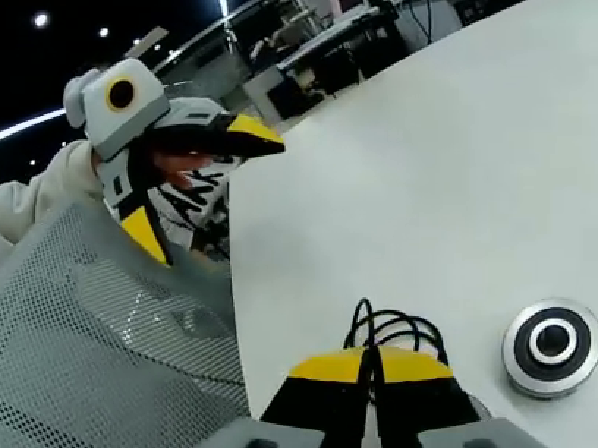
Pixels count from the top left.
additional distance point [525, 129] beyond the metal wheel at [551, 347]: 0.114 m
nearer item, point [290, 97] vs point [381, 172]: point [381, 172]
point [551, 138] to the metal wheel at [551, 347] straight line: 0.172 m
